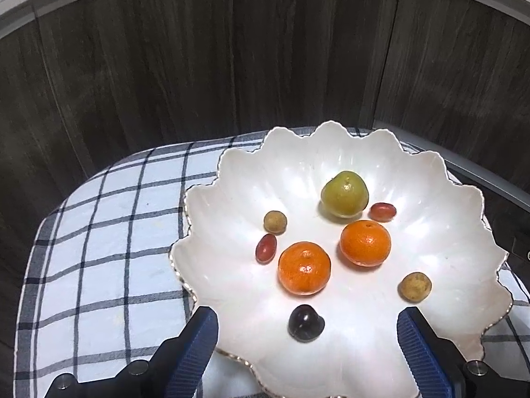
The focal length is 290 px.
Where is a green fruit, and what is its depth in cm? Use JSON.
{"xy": [345, 194], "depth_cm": 27.0}
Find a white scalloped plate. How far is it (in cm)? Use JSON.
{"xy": [442, 207], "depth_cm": 28.1}
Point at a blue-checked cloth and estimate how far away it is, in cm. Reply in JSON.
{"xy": [92, 254], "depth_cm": 24.9}
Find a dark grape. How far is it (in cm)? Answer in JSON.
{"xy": [306, 323], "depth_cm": 20.5}
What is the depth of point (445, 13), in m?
0.331
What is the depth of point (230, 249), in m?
0.254
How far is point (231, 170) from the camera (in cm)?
26.7
